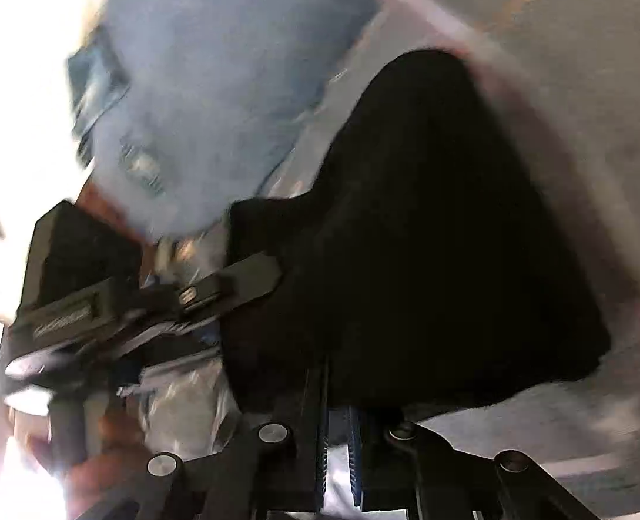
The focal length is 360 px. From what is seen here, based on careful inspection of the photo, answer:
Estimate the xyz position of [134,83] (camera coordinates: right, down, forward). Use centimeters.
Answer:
(-34.7, -32.9, 55.2)

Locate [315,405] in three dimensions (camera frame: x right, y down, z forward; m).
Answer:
(-0.001, 0.039, 0.092)

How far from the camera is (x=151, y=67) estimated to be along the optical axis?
0.519 metres

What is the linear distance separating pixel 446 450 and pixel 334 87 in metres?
0.372

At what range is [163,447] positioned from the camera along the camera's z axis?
592mm

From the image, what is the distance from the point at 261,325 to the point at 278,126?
18.60 inches

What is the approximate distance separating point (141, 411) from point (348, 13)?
81.4 cm

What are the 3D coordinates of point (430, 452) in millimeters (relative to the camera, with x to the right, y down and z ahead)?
(24, 43, 70)

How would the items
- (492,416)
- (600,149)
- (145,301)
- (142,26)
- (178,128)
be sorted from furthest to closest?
(178,128)
(142,26)
(145,301)
(492,416)
(600,149)

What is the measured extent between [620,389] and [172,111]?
69.1cm

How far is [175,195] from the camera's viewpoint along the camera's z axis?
74.8 cm

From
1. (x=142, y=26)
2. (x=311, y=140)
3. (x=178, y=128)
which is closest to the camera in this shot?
(x=311, y=140)

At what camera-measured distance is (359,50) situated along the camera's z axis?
323 mm

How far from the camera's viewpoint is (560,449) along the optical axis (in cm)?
8.7

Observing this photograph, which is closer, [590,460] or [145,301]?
[590,460]

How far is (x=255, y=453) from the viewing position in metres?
0.072

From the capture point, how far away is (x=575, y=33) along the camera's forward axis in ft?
0.300

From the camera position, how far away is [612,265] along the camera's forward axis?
0.079 meters

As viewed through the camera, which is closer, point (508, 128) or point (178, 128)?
point (508, 128)

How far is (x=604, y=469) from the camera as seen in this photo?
0.070 m

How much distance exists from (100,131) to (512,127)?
0.833 m

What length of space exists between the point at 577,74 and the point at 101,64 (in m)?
0.749
